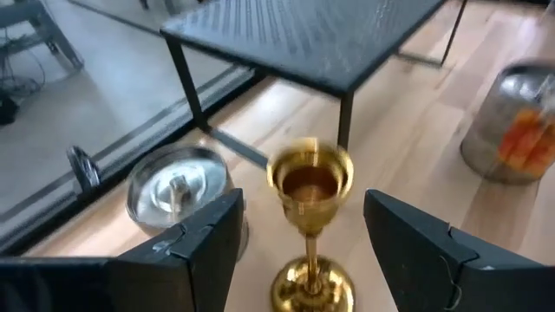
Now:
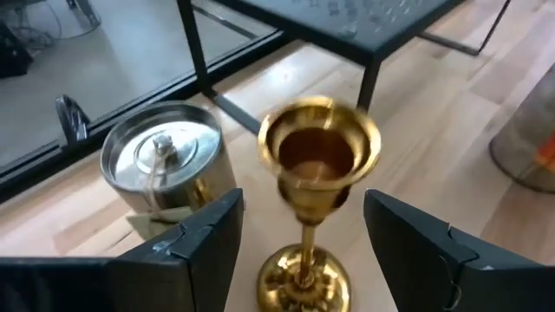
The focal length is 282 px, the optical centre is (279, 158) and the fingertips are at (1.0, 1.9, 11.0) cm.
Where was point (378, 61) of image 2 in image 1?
[352, 93]
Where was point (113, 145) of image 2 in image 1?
[133, 188]
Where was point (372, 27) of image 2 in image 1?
[343, 68]
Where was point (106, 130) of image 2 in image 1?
[114, 173]
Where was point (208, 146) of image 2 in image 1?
[217, 180]
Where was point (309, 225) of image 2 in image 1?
[311, 237]
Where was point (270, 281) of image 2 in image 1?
[282, 293]
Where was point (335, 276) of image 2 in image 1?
[339, 283]
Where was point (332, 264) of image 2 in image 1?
[336, 271]
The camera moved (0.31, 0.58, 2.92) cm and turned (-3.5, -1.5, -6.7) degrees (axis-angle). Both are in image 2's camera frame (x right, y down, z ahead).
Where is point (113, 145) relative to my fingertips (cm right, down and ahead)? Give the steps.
Same point in image 1: (133, 188)
Lens distortion: small
Corrected for the turn = (133, 188) rotated by (3.5, 1.5, 6.7) degrees = (141, 154)
Parallax in x = 141 − 113 = 28 px
Pixels from centre = 141 − 279 = -138 px
Depth = (focal length × move right − pixels from centre × move ahead) / parallax = (282 × 0.31 − (-138) × 2.92) / 28 = (87.42 − (-402.96)) / 28 = 490.38 / 28 = 17.5 cm
Right of the camera = (x − centre x) × depth / focal length = (113 − 279) × 17.5 / 282 = -10.3 cm
Down from the camera = (y − centre y) × depth / focal length = (145 − 158) × 17.5 / 282 = -0.8 cm
From the fingertips = (right, down, depth) − fingertips = (-10.3, -0.8, 17.5) − (1.0, 1.9, 11.0) = (-11.3, -2.7, 6.5) cm
Between the fingers? no
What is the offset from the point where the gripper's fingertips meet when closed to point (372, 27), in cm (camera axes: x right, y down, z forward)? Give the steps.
Same point in image 1: (343, 68)
Lens distortion: small
Corrected for the turn = (343, 68) rotated by (3.5, 1.5, 6.7) degrees = (364, 57)
Parallax in y = 57 − 27 = 30 px
Pixels from centre = 57 − 158 = -101 px
Depth = (focal length × move down − pixels from centre × move ahead) / parallax = (282 × 0.58 − (-101) × 2.92) / 30 = (163.56 − (-294.92)) / 30 = 458.48 / 30 = 15.3 cm
Right of the camera = (x − centre x) × depth / focal length = (372 − 279) × 15.3 / 282 = 5.0 cm
Down from the camera = (y − centre y) × depth / focal length = (27 − 158) × 15.3 / 282 = -7.1 cm
From the fingertips = (right, down, depth) − fingertips = (5.0, -7.1, 15.3) − (1.0, 1.9, 11.0) = (4.0, -9.0, 4.3) cm
Between the fingers? no
